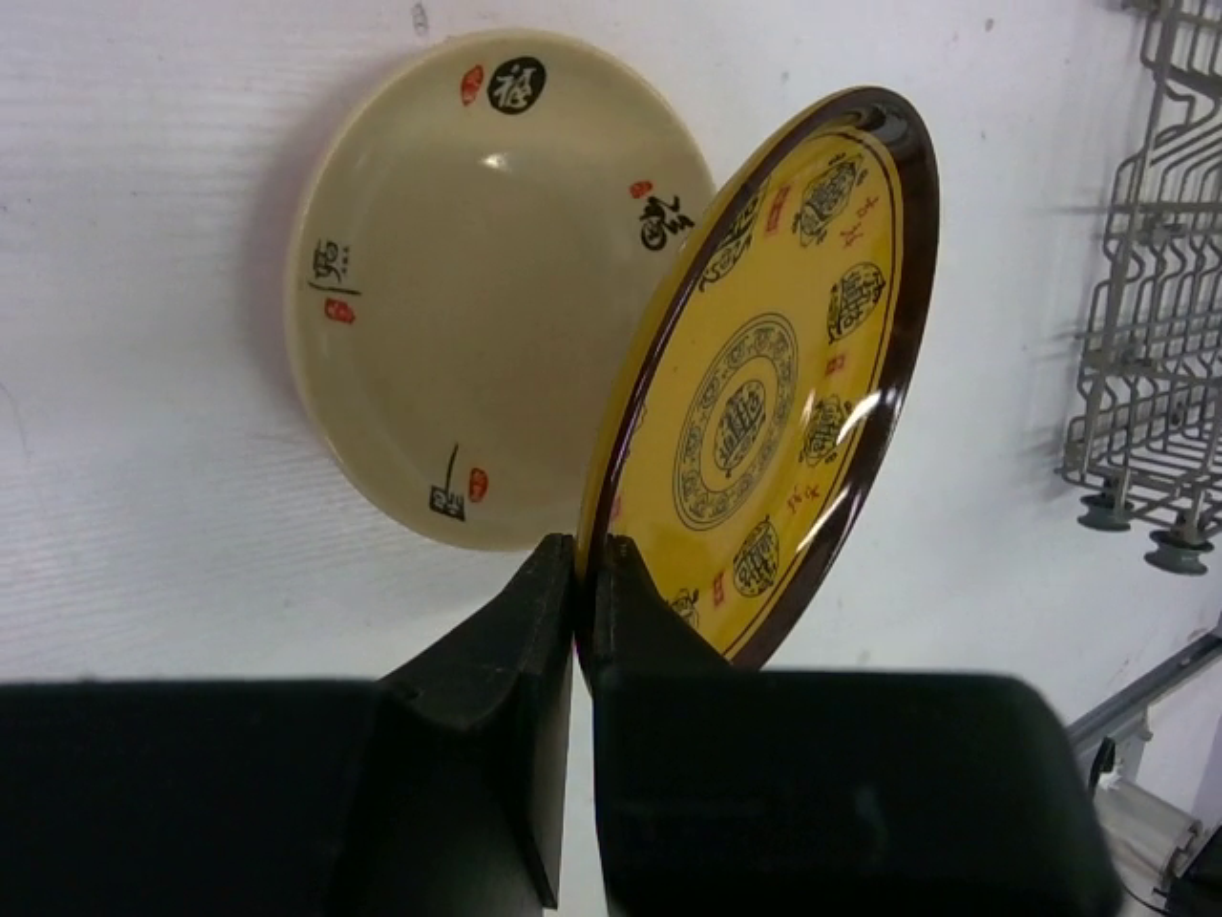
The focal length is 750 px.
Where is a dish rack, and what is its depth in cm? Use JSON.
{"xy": [1142, 438], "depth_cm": 52.3}
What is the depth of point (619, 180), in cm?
23.7
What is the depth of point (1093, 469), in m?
0.47
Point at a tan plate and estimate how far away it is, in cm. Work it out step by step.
Pixel: (503, 205)
Edge pixels: (380, 507), (572, 41)
Span in the image = √((572 − 380)² + (507 − 41)²) = 504 px
Actual span ≈ 14.0 cm
Distance = focal length × actual span ÷ span in the image = 750 × 14.0 ÷ 504 = 20.8 cm
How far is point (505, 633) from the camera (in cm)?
9.3
